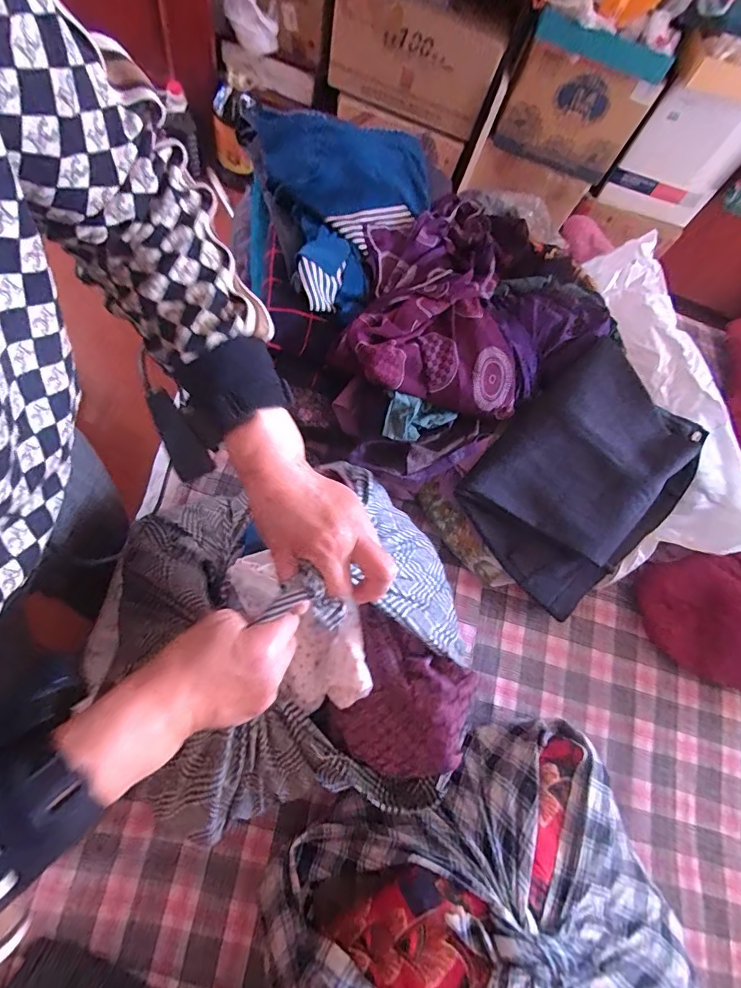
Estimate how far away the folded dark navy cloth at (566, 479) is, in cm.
70.9
